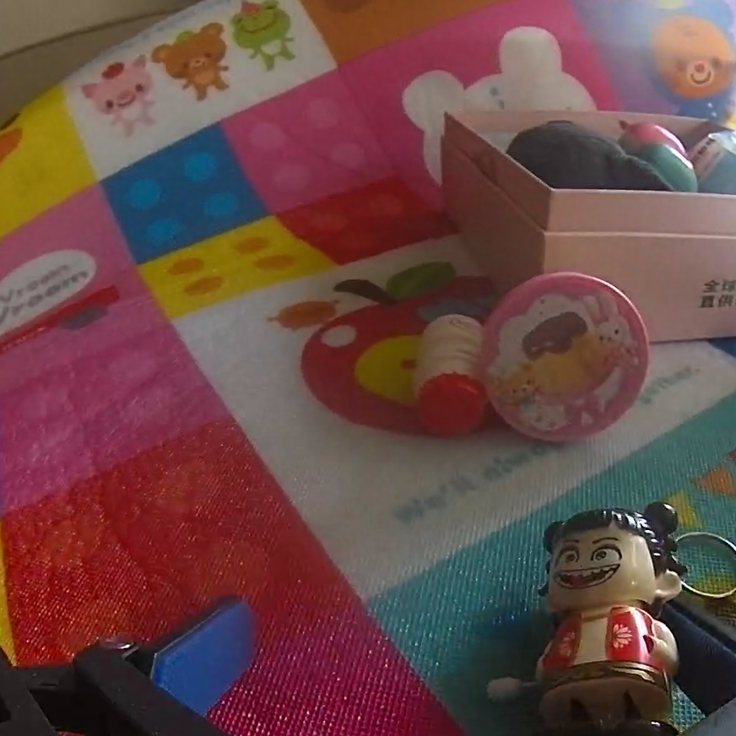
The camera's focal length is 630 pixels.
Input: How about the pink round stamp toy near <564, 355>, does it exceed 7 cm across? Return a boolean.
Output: False
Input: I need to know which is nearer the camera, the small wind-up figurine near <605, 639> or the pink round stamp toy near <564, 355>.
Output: The small wind-up figurine
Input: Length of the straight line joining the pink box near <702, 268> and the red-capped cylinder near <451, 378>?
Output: 12.5 cm
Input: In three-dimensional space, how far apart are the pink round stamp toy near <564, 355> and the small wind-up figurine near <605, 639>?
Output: 10.7 cm
